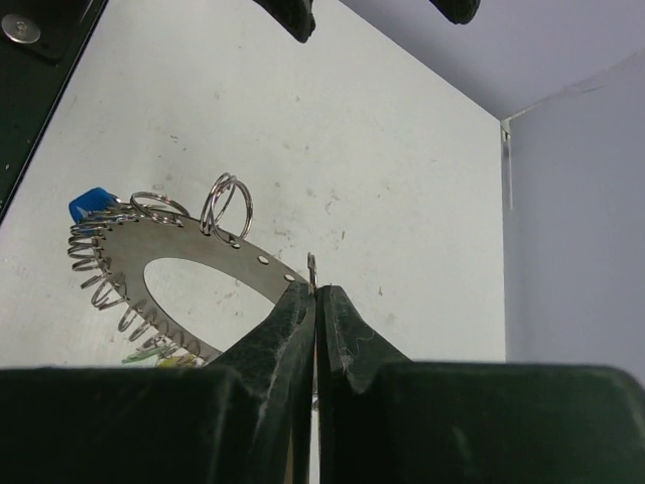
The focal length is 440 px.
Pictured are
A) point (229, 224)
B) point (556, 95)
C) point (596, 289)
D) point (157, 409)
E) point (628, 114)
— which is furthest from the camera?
point (556, 95)

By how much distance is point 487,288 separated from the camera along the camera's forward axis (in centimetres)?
73.8

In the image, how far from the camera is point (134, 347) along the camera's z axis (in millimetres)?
399

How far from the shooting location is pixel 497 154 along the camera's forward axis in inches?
34.54

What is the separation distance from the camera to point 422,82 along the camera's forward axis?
30.98 inches

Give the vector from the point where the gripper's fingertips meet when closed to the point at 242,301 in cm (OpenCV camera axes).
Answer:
(-8.3, 4.7, 32.3)

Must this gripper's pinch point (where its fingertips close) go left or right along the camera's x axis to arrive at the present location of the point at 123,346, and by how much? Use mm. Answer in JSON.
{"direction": "left", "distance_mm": 176}

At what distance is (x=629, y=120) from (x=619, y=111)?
3.0cm

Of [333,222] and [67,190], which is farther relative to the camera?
[333,222]

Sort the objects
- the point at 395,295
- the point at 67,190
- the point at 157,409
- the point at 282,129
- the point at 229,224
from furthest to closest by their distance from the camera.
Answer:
1. the point at 395,295
2. the point at 282,129
3. the point at 229,224
4. the point at 67,190
5. the point at 157,409

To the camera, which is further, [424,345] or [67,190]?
[424,345]

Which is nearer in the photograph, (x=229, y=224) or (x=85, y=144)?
(x=85, y=144)

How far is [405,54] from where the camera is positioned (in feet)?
2.55

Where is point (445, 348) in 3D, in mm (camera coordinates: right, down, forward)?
(181, 156, 639)

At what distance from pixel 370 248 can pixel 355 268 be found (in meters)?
0.04

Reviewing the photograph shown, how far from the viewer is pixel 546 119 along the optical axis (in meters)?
0.88

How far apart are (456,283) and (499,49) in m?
0.46

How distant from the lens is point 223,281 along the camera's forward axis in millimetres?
462

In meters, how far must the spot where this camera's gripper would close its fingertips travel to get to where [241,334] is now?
0.33

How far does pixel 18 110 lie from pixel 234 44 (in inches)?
10.46

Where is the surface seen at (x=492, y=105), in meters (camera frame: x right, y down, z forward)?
(0.368, -0.295, 0.941)

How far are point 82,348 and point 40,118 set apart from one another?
0.702 ft

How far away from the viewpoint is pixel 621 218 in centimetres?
68.1

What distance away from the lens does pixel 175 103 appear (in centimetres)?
48.5

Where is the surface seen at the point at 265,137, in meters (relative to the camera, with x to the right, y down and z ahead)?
(-0.071, -0.130, 0.545)

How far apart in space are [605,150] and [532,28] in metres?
0.25

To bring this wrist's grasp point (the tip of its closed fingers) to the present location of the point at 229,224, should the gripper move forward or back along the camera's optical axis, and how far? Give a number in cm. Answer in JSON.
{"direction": "forward", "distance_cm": 33.8}
